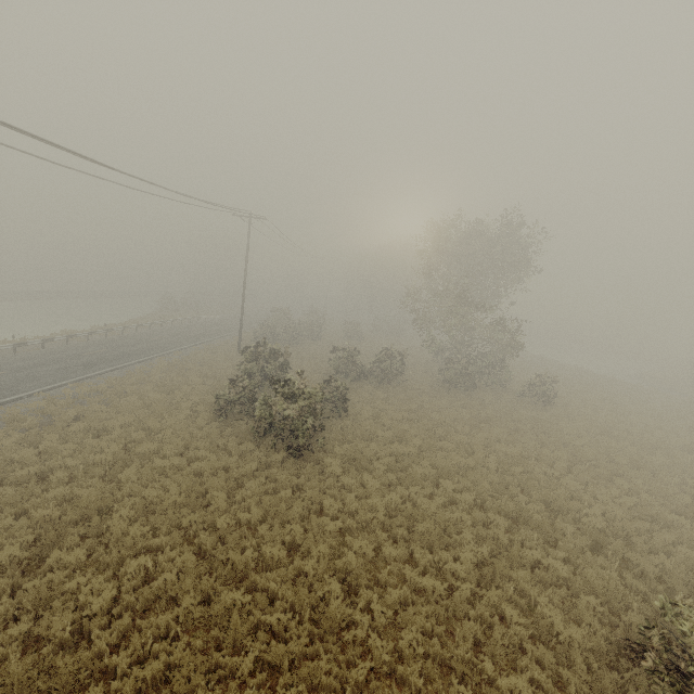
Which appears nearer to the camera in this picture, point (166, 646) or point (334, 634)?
point (166, 646)

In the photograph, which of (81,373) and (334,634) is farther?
(81,373)

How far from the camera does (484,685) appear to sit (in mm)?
6535

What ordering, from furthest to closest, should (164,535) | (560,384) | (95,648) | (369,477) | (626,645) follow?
1. (560,384)
2. (369,477)
3. (164,535)
4. (626,645)
5. (95,648)

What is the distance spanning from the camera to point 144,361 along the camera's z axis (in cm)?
2580

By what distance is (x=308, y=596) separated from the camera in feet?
26.5

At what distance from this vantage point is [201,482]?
1210 cm

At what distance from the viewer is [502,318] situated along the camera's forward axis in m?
26.0

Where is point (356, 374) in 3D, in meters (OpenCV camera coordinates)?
(0.66, 1.97, 24.70)

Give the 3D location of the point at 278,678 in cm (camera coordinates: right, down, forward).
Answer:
(-131, 629, 659)

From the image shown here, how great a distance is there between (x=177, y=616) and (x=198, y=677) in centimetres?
180

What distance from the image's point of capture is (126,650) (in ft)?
22.3

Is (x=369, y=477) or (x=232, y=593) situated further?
(x=369, y=477)

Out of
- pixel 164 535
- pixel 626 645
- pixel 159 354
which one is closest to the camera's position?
pixel 626 645

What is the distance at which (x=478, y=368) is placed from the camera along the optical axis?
89.9 feet

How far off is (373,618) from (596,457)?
14655mm

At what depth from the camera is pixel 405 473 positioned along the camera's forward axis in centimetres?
1392

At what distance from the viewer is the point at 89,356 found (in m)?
24.8
